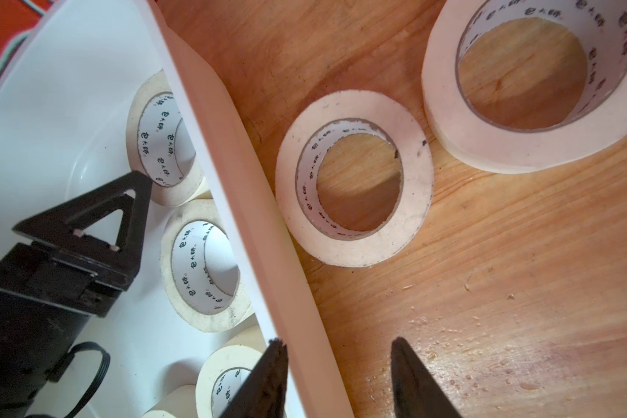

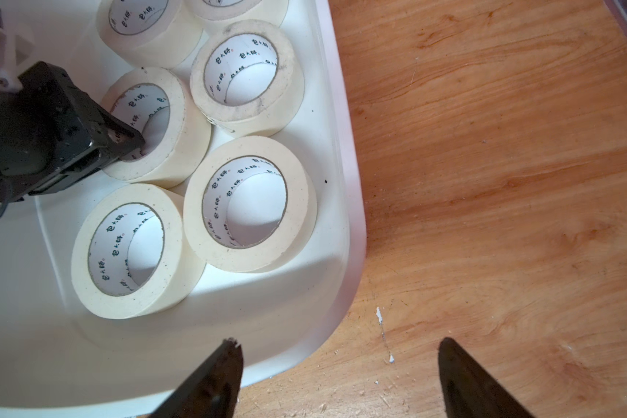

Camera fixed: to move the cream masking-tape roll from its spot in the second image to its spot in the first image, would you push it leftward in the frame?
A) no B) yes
A
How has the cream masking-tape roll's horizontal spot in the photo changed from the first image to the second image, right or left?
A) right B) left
B
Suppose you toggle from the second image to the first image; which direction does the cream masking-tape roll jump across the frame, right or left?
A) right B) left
A
